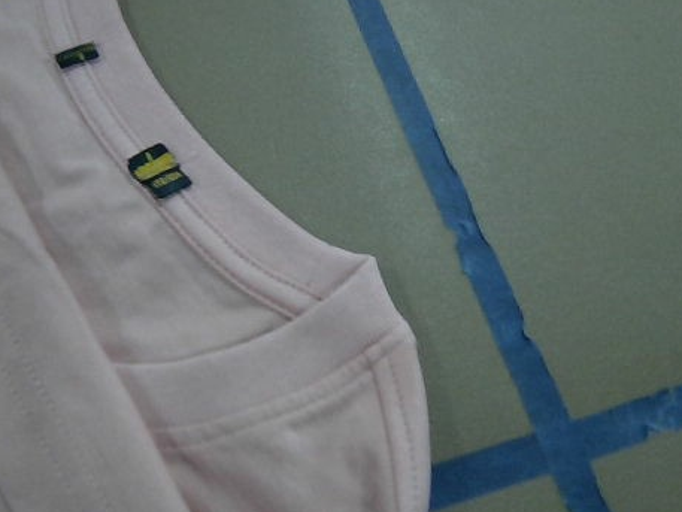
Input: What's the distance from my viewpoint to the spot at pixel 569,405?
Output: Roughly 17.1 centimetres.
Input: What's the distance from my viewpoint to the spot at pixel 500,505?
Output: Roughly 16.2 centimetres.
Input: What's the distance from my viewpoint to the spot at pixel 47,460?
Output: Roughly 15.9 centimetres.
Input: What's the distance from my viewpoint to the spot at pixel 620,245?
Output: Roughly 18.9 centimetres.
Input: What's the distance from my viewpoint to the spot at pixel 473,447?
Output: Roughly 16.7 centimetres.
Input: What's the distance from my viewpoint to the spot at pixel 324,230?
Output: Roughly 18.8 centimetres.
